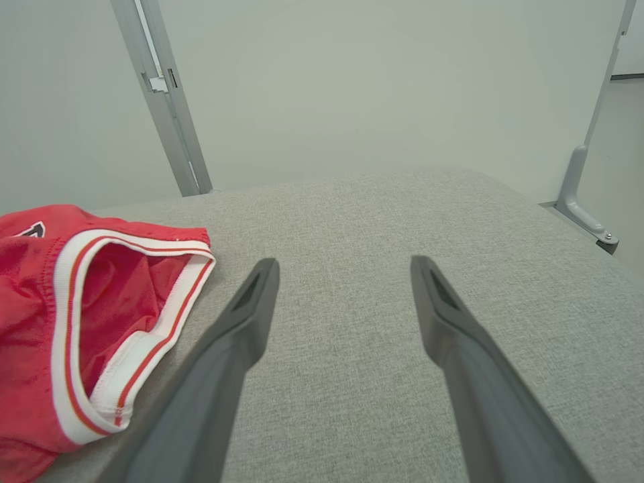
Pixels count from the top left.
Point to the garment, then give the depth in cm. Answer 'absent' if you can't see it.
(5, 315), 17.6 cm

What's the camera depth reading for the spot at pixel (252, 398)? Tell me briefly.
Roughly 20.0 cm.

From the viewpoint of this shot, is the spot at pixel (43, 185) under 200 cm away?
yes

